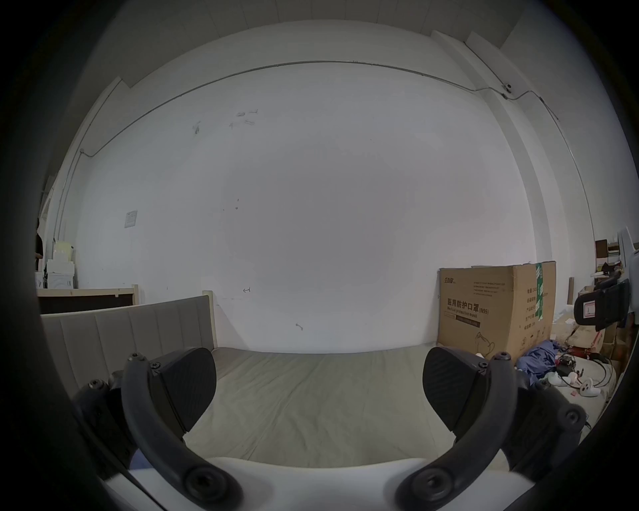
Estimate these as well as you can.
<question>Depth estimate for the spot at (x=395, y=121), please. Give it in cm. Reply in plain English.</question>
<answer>Relative to the camera, the spot at (x=395, y=121) sits at a depth of 119.4 cm.</answer>
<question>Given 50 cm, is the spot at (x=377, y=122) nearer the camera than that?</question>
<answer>No.</answer>
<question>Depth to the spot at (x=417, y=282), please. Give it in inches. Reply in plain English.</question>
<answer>The distance between the lens and the spot at (x=417, y=282) is 43.2 in.</answer>
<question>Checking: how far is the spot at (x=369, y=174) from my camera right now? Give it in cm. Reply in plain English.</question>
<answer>The spot at (x=369, y=174) is at a depth of 116.5 cm.</answer>
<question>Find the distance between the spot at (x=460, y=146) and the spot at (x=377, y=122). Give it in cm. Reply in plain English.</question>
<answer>From the spot at (x=460, y=146) to the spot at (x=377, y=122) it is 76.9 cm.</answer>
